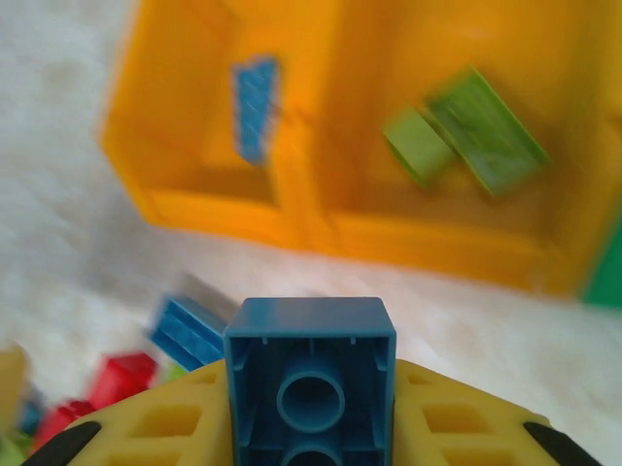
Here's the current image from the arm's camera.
Which side of the lime green brick at (420, 149) is the midpoint between the lime green brick at (420, 149) and the blue brick at (312, 359), left or right? -> Left.
Suppose the image is rotated so its right edge becomes the top edge. Would the blue brick at (312, 359) be above or below the lime green brick at (420, 149)? -> Below.
